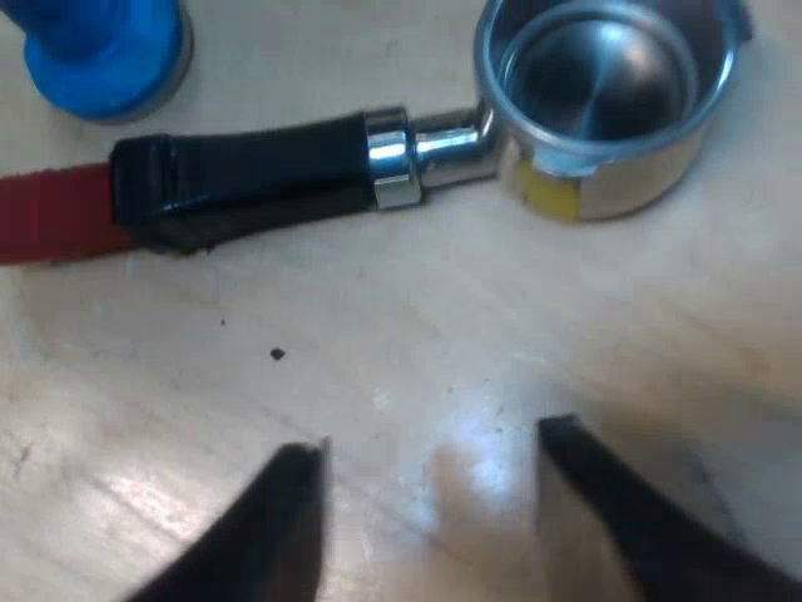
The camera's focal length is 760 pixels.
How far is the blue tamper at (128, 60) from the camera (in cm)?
22.4
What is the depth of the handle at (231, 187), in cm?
19.7
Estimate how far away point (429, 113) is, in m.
0.213
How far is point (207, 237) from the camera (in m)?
0.213
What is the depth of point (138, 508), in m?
0.212
